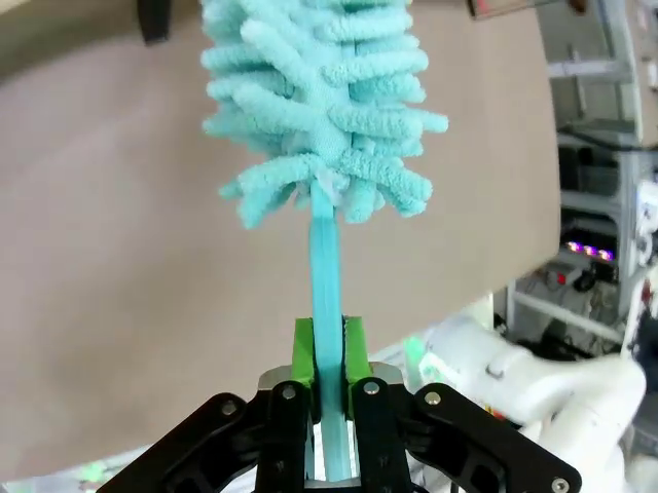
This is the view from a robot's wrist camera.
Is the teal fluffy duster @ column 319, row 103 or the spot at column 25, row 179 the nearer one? the teal fluffy duster @ column 319, row 103
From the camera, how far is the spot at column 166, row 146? 30.8 centimeters
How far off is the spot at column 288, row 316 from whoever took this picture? 40.0 centimeters
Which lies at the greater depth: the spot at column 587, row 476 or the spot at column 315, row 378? the spot at column 587, row 476
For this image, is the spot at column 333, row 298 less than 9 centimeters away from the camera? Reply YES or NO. NO
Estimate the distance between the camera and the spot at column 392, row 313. 46.2 centimeters
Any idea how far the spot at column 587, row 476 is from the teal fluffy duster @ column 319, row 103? 58.3 centimeters
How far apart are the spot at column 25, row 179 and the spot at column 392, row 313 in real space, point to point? 43.6 centimeters
